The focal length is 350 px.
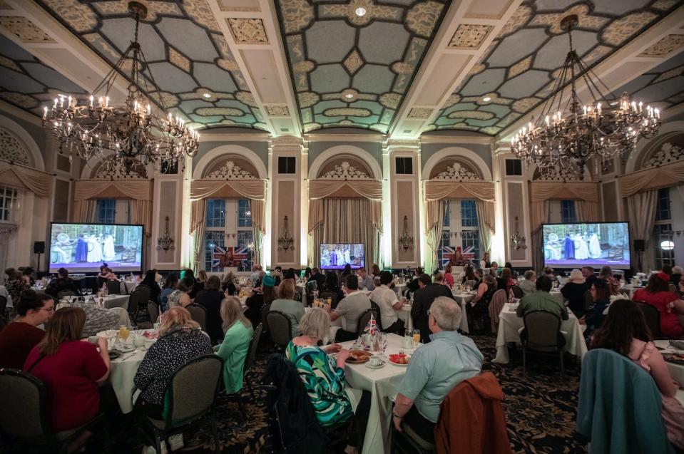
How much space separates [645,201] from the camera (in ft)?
33.8

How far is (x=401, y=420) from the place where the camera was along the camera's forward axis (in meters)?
2.13

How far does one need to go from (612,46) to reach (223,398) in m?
8.77

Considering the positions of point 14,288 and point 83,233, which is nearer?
point 14,288

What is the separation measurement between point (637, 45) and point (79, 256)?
13.9 m

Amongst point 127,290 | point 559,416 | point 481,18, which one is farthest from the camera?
point 127,290

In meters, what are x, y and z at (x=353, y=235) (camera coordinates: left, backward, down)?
(-0.37, -11.28, 0.28)

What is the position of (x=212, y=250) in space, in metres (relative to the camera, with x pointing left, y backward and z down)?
(4.23, -11.27, 0.77)

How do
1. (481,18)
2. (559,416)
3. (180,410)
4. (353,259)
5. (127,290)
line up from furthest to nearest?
(353,259)
(127,290)
(481,18)
(559,416)
(180,410)

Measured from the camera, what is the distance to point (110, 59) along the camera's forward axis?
6.82 metres

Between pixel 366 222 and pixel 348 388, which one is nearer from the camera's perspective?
pixel 348 388

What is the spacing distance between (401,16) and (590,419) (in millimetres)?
5966

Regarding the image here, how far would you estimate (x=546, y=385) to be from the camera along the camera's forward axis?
3.99 m

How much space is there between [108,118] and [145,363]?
4016mm

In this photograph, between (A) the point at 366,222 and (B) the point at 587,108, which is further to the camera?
(A) the point at 366,222

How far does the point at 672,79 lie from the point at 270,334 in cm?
1046

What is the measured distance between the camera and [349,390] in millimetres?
2535

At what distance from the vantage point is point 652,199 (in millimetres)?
10164

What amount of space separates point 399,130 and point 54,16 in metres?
7.95

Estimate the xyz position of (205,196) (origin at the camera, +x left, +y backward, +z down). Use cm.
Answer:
(431, -1087, -96)

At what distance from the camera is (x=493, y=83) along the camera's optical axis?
26.9 ft

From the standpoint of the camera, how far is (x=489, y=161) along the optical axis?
11672 millimetres

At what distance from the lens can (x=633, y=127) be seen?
6.83 m
